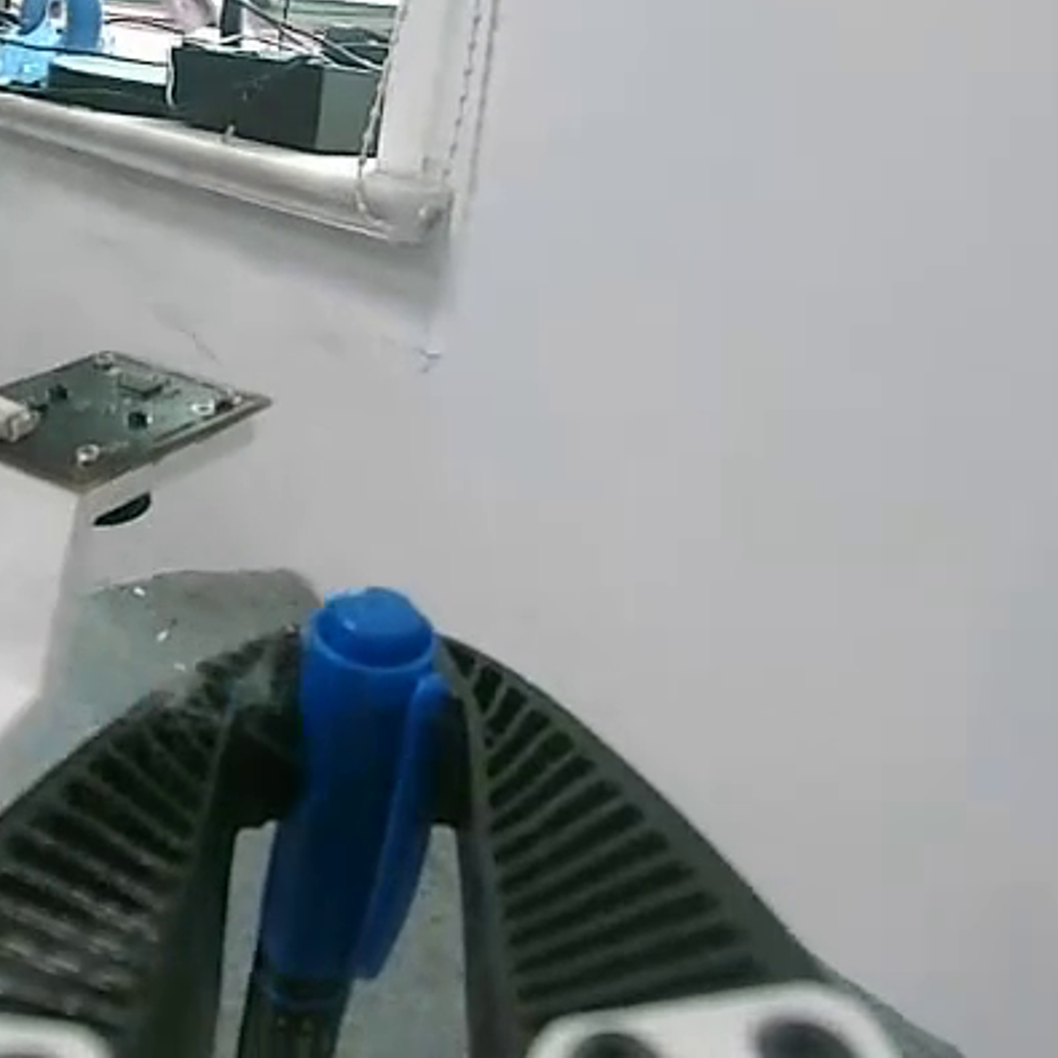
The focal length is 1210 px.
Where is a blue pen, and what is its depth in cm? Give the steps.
Position in the image: (360, 767)
Endpoints: (286, 818), (426, 841)
Span in the image = √((426 − 286)² + (841 − 818)²) = 142 px
Actual span ≈ 1.4 cm
Distance = focal length × actual span / span in the image = 1210 × 1.4 / 142 = 11.9 cm
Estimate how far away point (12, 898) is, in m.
0.09
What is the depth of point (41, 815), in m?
0.09
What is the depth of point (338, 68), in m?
0.79
